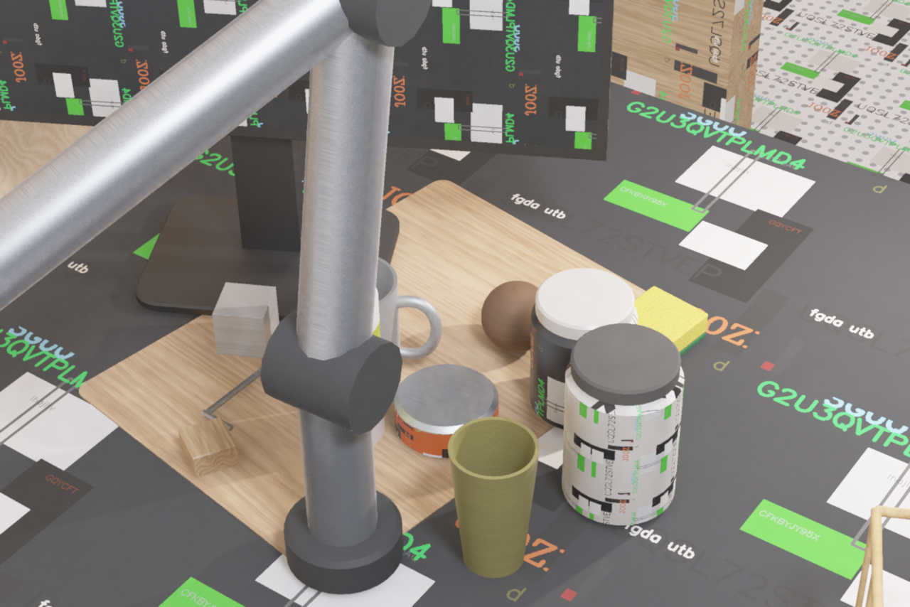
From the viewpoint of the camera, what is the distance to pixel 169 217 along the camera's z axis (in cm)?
172.9

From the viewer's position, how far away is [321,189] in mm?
1192

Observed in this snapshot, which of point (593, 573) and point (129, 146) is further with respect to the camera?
point (593, 573)

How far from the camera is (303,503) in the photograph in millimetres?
1393

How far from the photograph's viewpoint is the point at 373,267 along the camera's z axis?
1.23 metres

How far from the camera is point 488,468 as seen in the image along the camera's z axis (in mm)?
1376

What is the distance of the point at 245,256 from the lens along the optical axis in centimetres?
167.9

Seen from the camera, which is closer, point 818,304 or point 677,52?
point 818,304

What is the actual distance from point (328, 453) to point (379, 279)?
10.88 inches

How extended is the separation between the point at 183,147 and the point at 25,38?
0.53 m

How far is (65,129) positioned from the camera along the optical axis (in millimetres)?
1865

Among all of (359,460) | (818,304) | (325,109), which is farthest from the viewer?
(818,304)

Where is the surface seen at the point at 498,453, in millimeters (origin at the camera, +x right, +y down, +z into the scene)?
(32, 112, 1369)

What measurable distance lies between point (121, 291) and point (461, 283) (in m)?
0.31

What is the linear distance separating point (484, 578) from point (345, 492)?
135 millimetres

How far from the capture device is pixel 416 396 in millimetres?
1488

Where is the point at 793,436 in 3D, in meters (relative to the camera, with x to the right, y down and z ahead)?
(0.275, 0.108, 1.498)

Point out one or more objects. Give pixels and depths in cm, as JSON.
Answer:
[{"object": "block", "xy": [208, 447], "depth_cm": 146.2}, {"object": "ball", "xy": [510, 315], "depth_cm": 154.3}]
